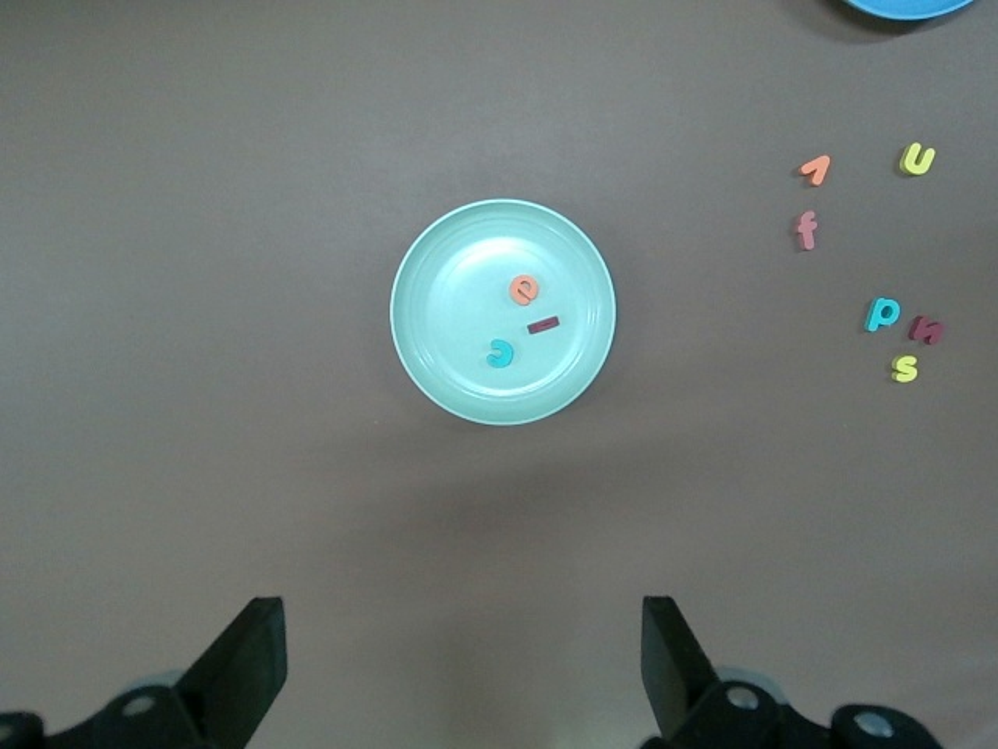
Q: The blue plate at <465, 308> less wide than 150 millimeters?
(A) Yes (B) No
A: B
Q: Camera distance of the blue plate at <465, 308>?
(A) 280 millimeters (B) 547 millimeters (C) 2100 millimeters (D) 1072 millimeters
A: B
